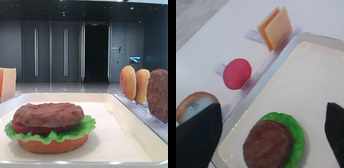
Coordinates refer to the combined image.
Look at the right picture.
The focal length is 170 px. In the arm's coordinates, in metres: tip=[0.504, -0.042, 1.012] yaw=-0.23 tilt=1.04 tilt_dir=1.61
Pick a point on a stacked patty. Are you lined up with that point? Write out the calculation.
Stacked patty: at (267, 143)
Spot straight below the gripper: (326, 162)
Offset right in the picture ≈ -0.094 m
Offset up in the picture ≈ 0.031 m
Picture right, in the arm's axes = (cos(yaw), sin(yaw)) = (cos(-0.23), sin(-0.23)) = (0.974, -0.228)
Picture up, in the arm's axes = (-sin(yaw), cos(yaw)) = (0.228, 0.974)
Move = offset right × picture right + offset up × picture up = -0.094 × (0.974, -0.228) + 0.031 × (0.228, 0.974) = (-0.084, 0.052) m
Goal = tip + move = (0.504, -0.042) + (-0.084, 0.052) = (0.420, 0.010) m
Length of the move = √((-0.084)² + 0.052²) = 0.099 m
Lined up (within 0.02 m)? 0.099 ≥ 0.02, so no
